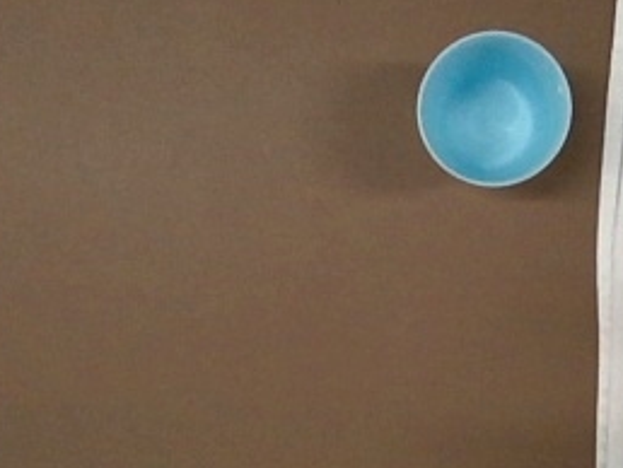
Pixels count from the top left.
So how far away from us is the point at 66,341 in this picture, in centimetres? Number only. 59.3
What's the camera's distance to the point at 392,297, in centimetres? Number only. 56.3
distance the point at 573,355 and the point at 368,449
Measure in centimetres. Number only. 13.8
